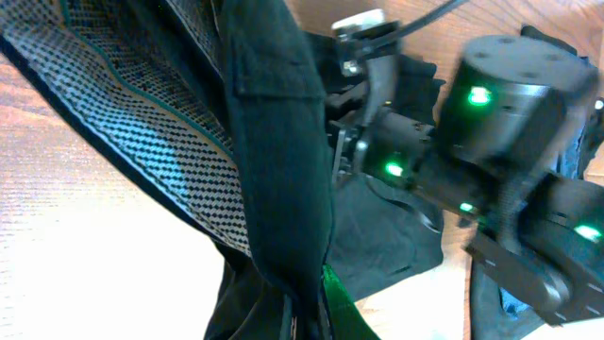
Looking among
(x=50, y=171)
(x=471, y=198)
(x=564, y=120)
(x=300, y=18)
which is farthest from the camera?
(x=300, y=18)

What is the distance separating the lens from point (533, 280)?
182mm

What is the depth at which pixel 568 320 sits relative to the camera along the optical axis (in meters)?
0.19

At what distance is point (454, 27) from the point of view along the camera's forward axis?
45.5 centimetres

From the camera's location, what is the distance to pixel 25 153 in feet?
0.75

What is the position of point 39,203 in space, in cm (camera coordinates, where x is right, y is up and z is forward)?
(-20.6, -2.5, 23.5)

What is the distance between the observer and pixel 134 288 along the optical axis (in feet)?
0.90

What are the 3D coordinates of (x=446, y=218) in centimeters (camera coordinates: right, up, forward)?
(22.7, -7.6, 48.5)

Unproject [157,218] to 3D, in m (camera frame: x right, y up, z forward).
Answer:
(-0.134, -0.044, 0.278)

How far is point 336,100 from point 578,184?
0.18 m

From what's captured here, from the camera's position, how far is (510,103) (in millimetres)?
161

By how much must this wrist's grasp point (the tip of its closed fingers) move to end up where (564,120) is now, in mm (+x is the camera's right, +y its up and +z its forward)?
(131, 59, 56)

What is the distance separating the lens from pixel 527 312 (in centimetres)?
63.3

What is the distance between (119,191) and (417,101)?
1.156 feet

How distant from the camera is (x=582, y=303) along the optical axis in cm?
17.6

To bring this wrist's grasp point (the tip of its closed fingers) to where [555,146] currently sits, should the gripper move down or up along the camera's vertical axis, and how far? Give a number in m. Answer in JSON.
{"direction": "up", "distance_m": 0.046}

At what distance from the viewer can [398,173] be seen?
23.9 centimetres

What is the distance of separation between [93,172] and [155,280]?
0.365ft

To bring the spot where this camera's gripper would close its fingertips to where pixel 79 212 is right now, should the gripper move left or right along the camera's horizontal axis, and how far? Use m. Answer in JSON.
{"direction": "left", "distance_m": 0.183}

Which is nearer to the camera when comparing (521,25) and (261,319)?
(261,319)

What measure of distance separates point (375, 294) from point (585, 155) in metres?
0.63

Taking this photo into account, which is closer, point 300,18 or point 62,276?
point 62,276

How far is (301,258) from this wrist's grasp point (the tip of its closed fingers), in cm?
1.4

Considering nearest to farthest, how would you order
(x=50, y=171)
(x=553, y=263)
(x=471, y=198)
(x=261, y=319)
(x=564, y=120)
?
(x=261, y=319)
(x=564, y=120)
(x=553, y=263)
(x=471, y=198)
(x=50, y=171)

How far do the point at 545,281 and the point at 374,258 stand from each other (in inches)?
9.55

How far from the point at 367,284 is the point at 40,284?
1.129 feet

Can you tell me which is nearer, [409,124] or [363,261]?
[409,124]
